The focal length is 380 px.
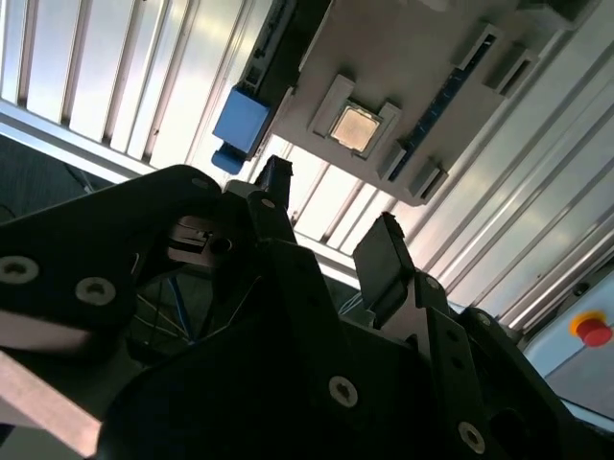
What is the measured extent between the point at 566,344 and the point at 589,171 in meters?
0.196

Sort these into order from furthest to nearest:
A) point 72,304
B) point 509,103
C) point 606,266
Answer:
1. point 606,266
2. point 509,103
3. point 72,304

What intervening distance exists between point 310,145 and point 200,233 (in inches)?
10.29

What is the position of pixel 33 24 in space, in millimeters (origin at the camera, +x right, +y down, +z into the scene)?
(-230, -171, 317)

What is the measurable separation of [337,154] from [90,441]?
317 mm

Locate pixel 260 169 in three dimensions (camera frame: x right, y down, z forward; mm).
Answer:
(-44, -57, 373)

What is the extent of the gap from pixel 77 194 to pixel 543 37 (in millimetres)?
1448

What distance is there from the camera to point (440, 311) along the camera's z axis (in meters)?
0.113

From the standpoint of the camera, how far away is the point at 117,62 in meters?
0.329

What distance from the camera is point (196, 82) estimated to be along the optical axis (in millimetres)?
335

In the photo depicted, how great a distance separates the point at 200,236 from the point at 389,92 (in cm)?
26.9

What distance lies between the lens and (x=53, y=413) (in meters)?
0.061

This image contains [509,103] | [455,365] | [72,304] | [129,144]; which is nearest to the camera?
[72,304]

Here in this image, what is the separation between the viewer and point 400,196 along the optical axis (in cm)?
37.4

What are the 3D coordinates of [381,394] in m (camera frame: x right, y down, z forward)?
(0.016, 0.035, 0.079)

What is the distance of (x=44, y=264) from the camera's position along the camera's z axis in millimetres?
66

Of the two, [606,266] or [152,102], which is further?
[606,266]

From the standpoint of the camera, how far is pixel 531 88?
0.325m

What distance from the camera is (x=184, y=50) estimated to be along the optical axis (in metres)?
0.322

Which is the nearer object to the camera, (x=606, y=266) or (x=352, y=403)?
(x=352, y=403)

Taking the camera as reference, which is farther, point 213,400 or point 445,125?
point 445,125

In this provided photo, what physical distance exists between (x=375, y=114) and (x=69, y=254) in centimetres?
29.5

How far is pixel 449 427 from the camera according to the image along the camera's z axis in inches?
2.74
